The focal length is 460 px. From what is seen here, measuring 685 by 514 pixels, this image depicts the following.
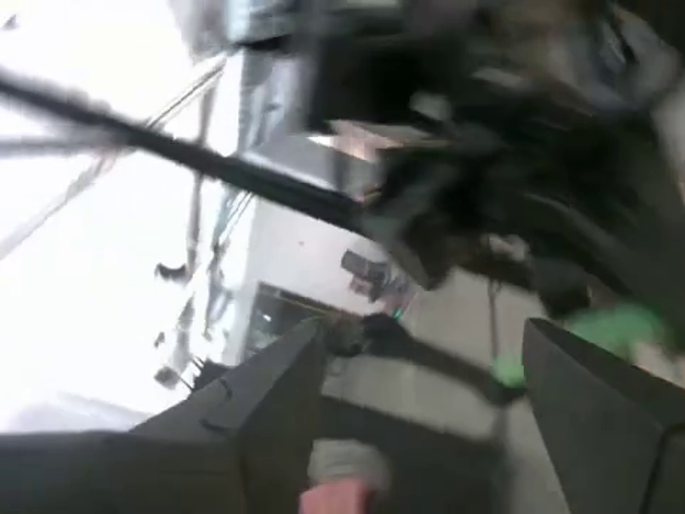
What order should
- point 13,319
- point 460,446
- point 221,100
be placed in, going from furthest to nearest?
point 221,100
point 13,319
point 460,446

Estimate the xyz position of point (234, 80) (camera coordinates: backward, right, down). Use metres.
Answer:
(-5.098, -1.147, -1.903)

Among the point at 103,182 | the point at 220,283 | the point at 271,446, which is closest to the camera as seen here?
the point at 271,446

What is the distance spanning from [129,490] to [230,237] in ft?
18.57

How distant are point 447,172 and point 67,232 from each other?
12.411ft

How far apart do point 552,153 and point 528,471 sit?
2506mm

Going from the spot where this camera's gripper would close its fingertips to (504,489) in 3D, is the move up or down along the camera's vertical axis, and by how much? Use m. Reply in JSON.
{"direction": "down", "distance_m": 1.130}

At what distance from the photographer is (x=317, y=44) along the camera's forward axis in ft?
0.67

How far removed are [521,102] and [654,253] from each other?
0.07 metres

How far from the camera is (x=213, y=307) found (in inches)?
206.83

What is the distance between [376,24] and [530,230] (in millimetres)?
114

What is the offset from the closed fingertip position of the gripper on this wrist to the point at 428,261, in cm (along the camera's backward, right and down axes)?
(-10.2, 2.0, -1.7)

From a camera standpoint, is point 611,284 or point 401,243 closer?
point 611,284

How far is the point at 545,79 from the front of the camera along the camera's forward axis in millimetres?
162

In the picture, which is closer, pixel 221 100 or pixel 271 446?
pixel 271 446

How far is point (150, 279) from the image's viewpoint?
409.4 centimetres

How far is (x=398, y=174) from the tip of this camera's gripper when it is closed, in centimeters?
10.4

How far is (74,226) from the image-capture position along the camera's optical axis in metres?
3.48

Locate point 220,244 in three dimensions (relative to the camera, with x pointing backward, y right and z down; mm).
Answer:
(-5318, -1351, -136)

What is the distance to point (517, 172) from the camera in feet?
0.56

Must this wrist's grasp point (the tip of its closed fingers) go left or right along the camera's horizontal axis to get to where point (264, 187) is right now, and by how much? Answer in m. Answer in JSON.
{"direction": "left", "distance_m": 0.124}

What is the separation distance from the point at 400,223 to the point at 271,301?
5878 mm

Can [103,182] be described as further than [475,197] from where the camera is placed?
Yes

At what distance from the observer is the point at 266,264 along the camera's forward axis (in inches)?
239.56

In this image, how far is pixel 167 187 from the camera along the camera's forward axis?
4347mm

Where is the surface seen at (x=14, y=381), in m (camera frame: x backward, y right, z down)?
(-3.052, -2.040, 0.783)

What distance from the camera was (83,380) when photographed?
3.45 metres
